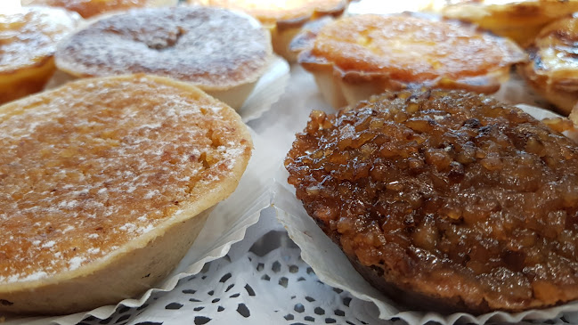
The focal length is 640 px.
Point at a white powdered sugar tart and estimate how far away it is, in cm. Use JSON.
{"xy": [175, 48], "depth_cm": 22.7}
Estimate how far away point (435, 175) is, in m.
0.148
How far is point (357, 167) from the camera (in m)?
0.153
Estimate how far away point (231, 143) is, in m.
0.169
